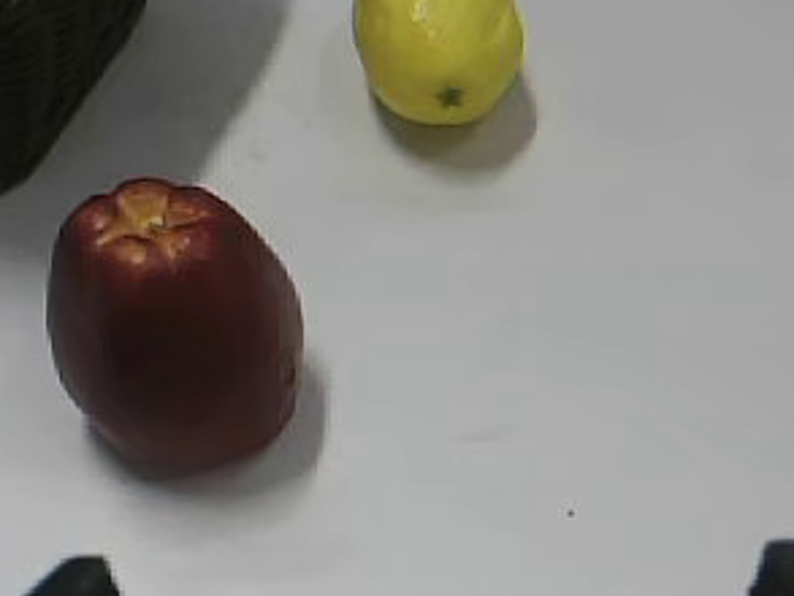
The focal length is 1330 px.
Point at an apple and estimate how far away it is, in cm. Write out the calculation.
Position in the image: (174, 326)
Edges: (174, 182), (174, 475)
Apparent size = 475 - 182 = 293 px
True size ~ 8.8 cm
Depth = focal length * true size / apparent size = 1330 * 8.8 / 293 = 39.9 cm
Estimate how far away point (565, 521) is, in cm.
40.3
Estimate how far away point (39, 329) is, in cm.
45.3
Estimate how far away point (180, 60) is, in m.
0.543
